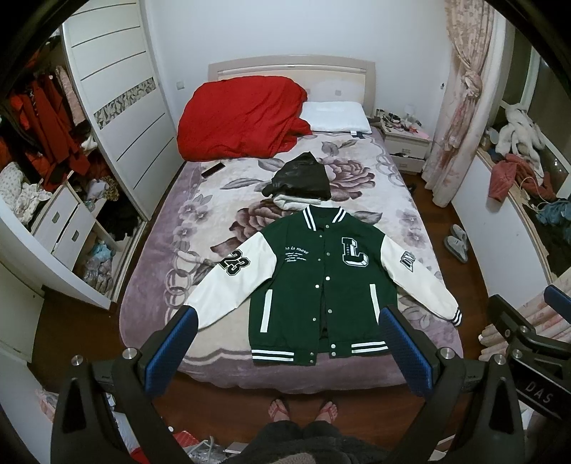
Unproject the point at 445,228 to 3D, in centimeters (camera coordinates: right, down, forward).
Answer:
(132.7, -11.6, 149.2)

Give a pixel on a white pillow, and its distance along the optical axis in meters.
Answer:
(335, 116), 1.398 meters

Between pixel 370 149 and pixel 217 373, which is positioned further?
pixel 370 149

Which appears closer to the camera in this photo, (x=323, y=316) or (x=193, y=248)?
(x=323, y=316)

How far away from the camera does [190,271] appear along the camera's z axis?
2.715 feet

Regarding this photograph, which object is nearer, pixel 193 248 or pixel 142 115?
pixel 193 248

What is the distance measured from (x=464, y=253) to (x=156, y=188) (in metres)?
2.616

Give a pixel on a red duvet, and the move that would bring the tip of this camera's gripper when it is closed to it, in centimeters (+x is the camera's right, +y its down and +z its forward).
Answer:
(242,114), offset (-28.1, -83.3, 104.6)

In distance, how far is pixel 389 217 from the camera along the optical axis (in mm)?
950

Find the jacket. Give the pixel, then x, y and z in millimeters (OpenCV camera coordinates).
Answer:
(321, 282), at (121, 141, 763)

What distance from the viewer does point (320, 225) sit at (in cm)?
89.8

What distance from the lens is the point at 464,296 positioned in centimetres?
113.4

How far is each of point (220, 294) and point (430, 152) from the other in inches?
82.80

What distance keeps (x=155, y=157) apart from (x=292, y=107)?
1.230m

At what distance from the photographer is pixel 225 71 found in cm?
138.7

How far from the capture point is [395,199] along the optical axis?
1020 millimetres

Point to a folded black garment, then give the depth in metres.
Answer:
(300, 178), 0.933 metres

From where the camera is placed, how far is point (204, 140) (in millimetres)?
1206

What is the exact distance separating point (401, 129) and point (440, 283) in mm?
1428

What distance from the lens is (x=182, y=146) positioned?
4.089 ft

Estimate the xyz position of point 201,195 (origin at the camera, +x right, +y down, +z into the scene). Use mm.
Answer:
(-458, -250, 1081)

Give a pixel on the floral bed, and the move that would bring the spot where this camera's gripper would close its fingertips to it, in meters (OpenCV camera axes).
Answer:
[160,250], offset (-0.597, 0.001, 0.773)
